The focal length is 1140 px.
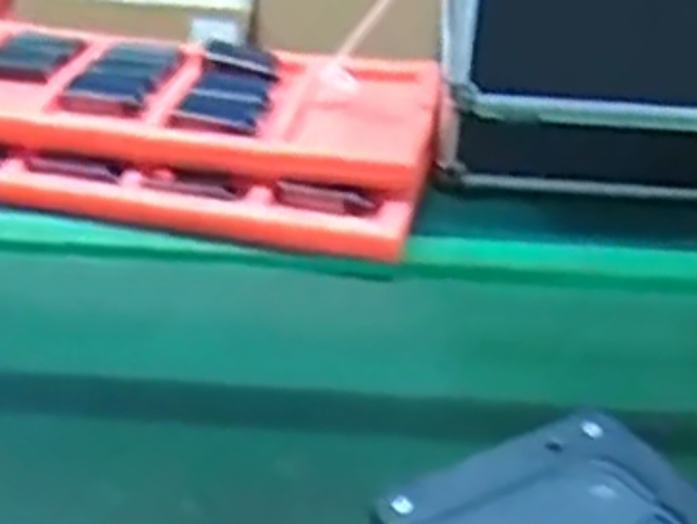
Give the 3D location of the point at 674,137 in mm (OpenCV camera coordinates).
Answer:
(254, -96, 913)

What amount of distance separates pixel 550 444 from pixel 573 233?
0.596m

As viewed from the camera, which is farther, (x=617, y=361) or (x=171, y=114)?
(x=171, y=114)

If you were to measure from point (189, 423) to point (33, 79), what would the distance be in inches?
16.99

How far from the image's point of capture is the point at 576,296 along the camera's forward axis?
85.2 cm

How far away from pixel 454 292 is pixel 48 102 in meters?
0.388

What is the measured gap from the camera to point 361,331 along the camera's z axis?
0.823 meters

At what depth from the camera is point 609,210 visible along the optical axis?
971mm

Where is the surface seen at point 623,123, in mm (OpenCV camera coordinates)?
(214, -107, 914)

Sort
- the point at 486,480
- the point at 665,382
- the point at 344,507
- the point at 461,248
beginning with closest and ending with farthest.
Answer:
the point at 486,480 < the point at 344,507 < the point at 665,382 < the point at 461,248

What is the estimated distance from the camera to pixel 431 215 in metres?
0.982

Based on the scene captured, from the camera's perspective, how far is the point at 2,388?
0.738 metres

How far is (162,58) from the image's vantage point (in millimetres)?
1061

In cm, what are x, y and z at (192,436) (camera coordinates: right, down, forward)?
(-9.9, 11.1, 71.5)

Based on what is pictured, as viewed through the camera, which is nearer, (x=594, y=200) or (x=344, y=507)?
(x=344, y=507)

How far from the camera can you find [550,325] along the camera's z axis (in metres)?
0.840

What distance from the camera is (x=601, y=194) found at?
963 millimetres

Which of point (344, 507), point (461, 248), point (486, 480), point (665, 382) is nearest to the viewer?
point (486, 480)

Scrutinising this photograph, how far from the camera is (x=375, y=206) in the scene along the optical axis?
0.901 m

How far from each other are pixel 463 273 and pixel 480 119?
0.431 feet

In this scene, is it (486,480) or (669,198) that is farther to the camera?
(669,198)

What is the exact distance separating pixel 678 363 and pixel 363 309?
226 mm

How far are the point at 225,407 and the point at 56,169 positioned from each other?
12.00 inches
